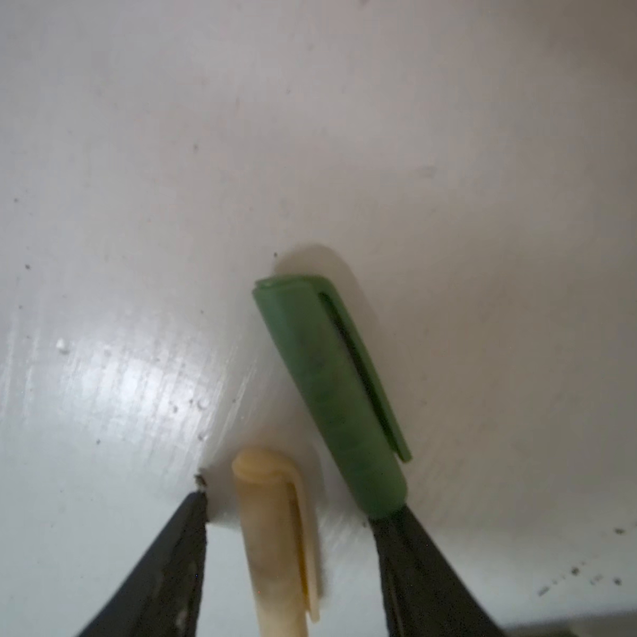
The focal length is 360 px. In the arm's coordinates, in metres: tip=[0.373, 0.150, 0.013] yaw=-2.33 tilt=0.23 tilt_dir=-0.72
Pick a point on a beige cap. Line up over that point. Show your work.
Beige cap: pixel (278, 546)
Where the gripper would land: (287, 512)
Gap right in the image ≈ -0.002 m
Gap up in the image ≈ -0.007 m
Image right, in the arm's axes = (cos(yaw), sin(yaw)) = (cos(-2.33), sin(-2.33)) = (-0.688, -0.725)
Image up, in the arm's axes = (-sin(yaw), cos(yaw)) = (0.725, -0.688)
Move = gap right × image right + gap up × image up = -0.002 × (-0.688, -0.725) + (-0.007) × (0.725, -0.688) = (-0.004, 0.006) m
New position = tip + move = (0.373, 0.150) + (-0.004, 0.006) = (0.369, 0.156) m
Length of the move = √((-0.004)² + 0.006²) = 0.007 m
Lined up already (within 0.02 m)? 0.007 < 0.02, so yes
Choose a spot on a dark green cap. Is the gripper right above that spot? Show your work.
Dark green cap: pixel (330, 396)
Where the gripper would land: (287, 512)
Gap right in the image ≈ 0.011 m
Gap up in the image ≈ 0.035 m
Image right, in the arm's axes = (cos(yaw), sin(yaw)) = (cos(-2.33), sin(-2.33)) = (-0.688, -0.725)
Image up, in the arm's axes = (-sin(yaw), cos(yaw)) = (0.725, -0.688)
Move = gap right × image right + gap up × image up = 0.011 × (-0.688, -0.725) + 0.035 × (0.725, -0.688) = (0.018, -0.032) m
New position = tip + move = (0.373, 0.150) + (0.018, -0.032) = (0.391, 0.118) m
Length of the move = √(0.018² + (-0.032)²) = 0.037 m
Lined up (within 0.02 m)? 0.037 ≥ 0.02, so no
